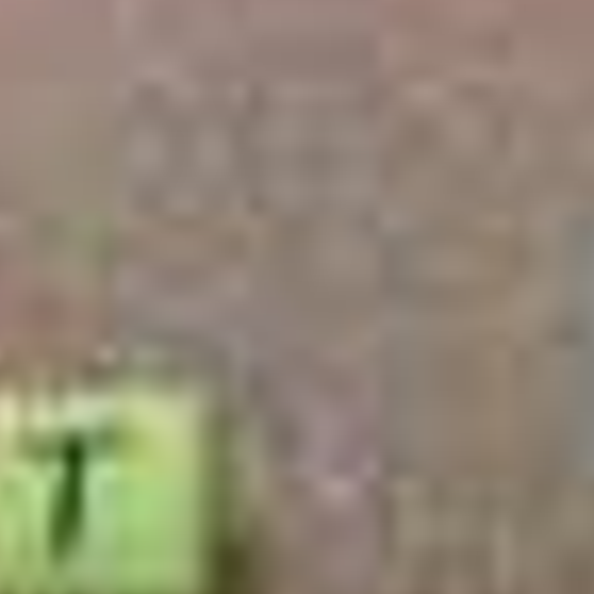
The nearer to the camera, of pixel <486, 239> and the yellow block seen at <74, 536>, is the yellow block seen at <74, 536>.
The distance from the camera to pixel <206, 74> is 0.341 metres.
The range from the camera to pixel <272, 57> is 0.344 metres.
